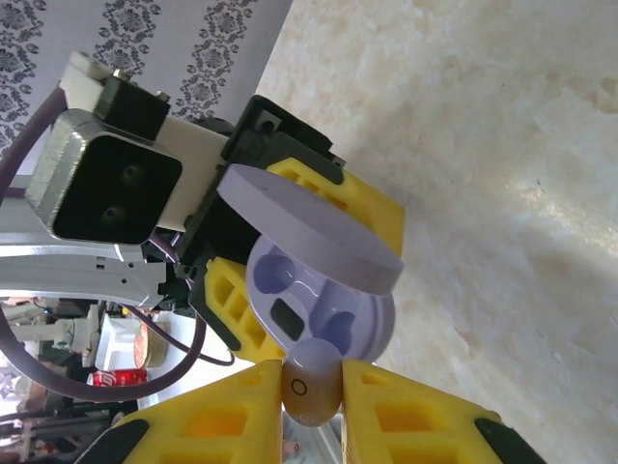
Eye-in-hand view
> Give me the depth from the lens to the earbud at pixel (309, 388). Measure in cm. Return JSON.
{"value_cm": 8.5}
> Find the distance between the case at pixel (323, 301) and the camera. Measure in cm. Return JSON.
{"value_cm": 12.0}
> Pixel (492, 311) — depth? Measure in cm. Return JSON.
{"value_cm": 27.8}
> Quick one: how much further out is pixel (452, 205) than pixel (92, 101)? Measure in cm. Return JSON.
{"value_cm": 18.2}
